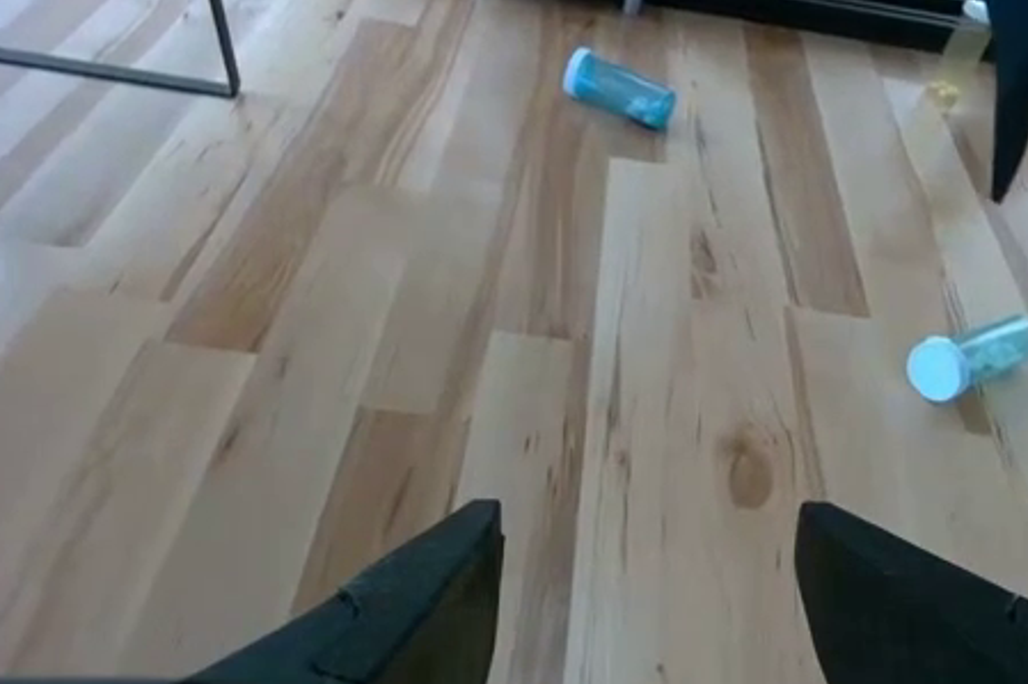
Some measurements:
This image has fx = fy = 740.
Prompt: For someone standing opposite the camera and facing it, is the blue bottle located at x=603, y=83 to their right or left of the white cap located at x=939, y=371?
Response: right

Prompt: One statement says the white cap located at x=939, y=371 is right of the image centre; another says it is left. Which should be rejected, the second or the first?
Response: the second

